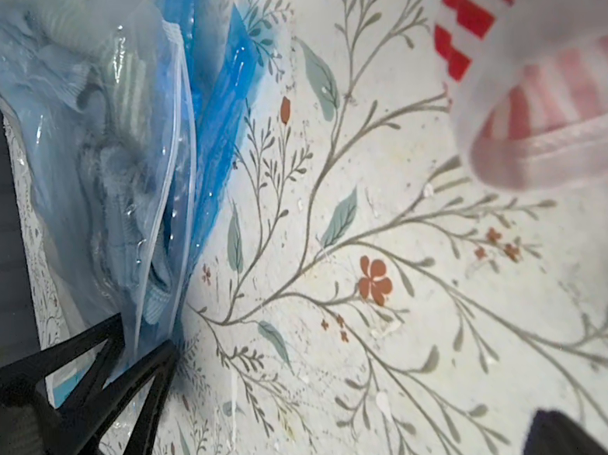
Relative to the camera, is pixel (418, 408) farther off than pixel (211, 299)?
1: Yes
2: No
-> 2
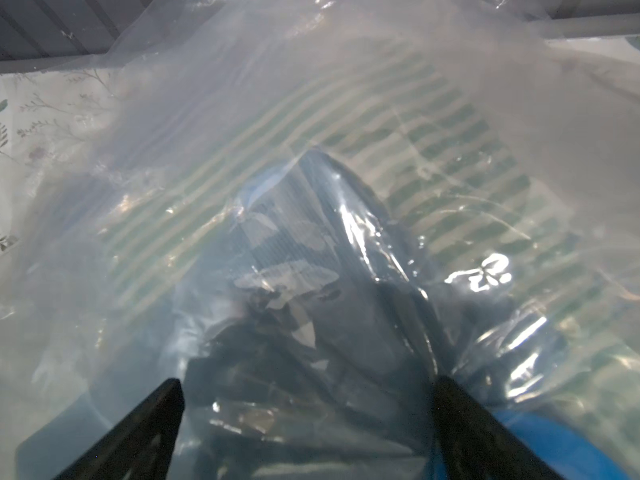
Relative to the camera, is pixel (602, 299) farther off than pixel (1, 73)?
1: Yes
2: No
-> 2
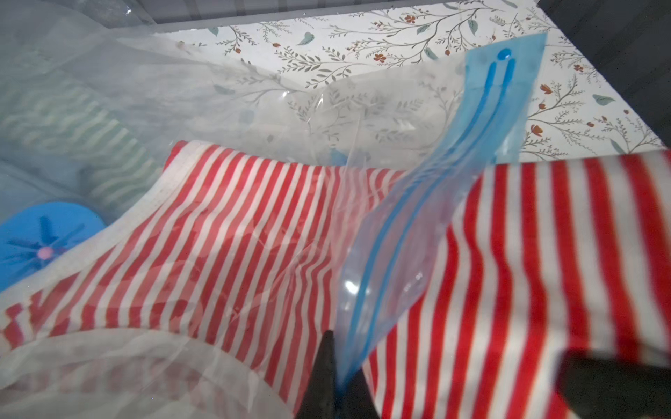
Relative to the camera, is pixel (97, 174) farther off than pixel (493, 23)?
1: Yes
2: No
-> 2
